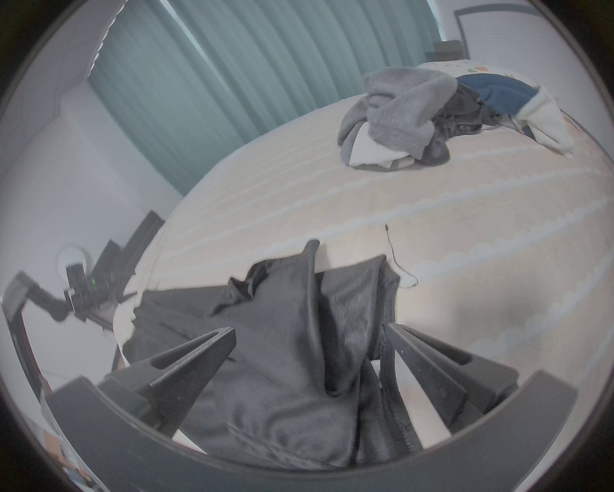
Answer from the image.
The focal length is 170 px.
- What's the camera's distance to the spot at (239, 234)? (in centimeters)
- approximately 30.5 centimeters
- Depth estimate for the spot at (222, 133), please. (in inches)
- approximately 51.1 inches
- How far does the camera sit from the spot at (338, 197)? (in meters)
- approximately 0.236 meters
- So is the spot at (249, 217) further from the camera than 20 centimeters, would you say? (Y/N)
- Y
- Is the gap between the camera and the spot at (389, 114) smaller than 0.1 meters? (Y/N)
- N
